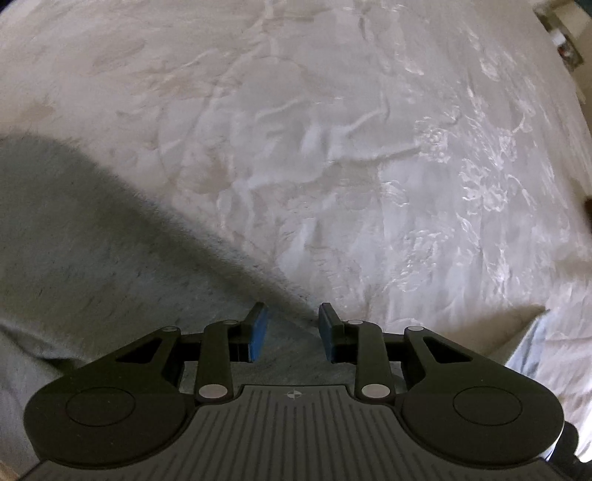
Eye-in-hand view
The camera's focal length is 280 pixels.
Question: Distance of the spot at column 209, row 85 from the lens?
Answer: 18.3cm.

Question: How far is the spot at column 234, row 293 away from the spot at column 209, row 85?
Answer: 16.4cm.

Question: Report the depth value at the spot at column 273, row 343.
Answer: 18.6cm.

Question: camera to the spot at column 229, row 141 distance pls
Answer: 18.5cm.

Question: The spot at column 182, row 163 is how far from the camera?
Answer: 17.6cm.

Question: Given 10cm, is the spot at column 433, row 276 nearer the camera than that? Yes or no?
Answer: No.

